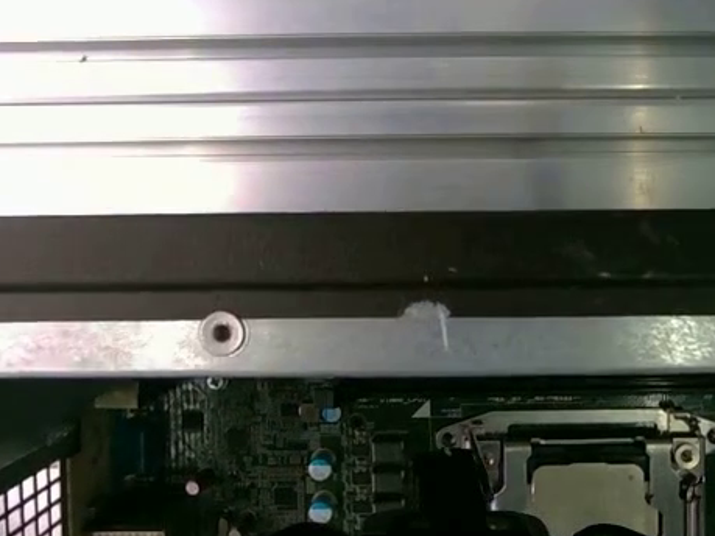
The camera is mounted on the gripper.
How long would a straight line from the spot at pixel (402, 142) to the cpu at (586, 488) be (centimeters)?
14.6cm
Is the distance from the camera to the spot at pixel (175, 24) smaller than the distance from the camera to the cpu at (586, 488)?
No
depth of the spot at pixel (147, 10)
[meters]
0.245m
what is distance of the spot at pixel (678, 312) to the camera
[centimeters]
6.6cm
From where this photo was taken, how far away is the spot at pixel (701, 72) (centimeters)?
23.5cm
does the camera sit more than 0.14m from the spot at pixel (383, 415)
Yes
